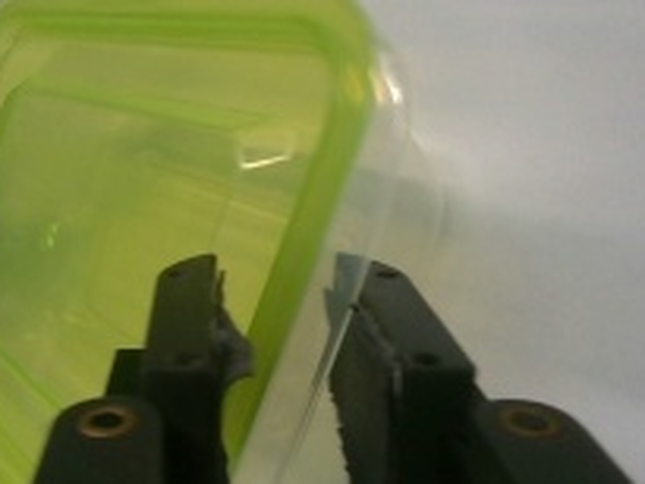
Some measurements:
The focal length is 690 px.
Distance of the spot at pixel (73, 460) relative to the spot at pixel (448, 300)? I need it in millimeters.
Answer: 97mm
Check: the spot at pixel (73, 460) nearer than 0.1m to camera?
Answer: Yes
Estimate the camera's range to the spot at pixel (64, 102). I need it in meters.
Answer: 0.182m
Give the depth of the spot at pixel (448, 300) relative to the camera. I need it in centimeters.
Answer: 14.4cm
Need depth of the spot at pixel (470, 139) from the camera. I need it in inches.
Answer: 6.1in
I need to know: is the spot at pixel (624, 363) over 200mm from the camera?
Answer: No
